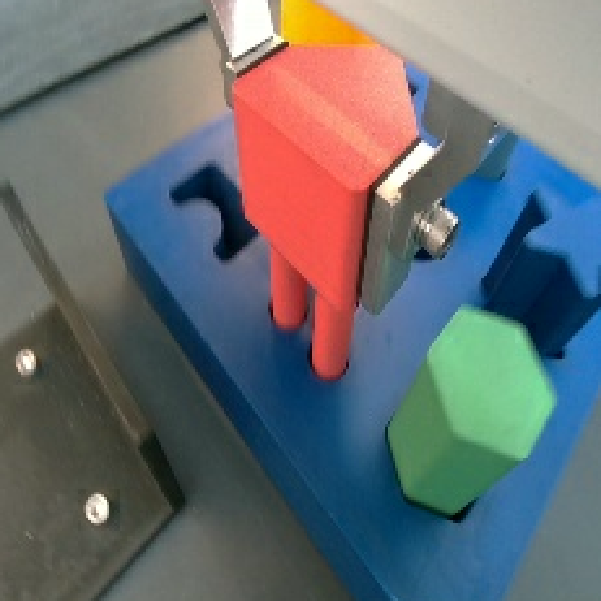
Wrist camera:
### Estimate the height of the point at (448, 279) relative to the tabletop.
4.9 cm.

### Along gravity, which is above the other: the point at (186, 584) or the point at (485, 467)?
The point at (485, 467).

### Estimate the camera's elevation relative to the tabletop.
21.1 cm.

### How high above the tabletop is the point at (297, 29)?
9.5 cm.

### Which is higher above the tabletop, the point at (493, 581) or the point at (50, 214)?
The point at (493, 581).

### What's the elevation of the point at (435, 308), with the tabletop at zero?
4.9 cm.

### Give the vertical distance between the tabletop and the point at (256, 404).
4.9 cm.

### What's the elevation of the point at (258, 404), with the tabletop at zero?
4.9 cm.

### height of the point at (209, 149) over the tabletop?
4.9 cm.

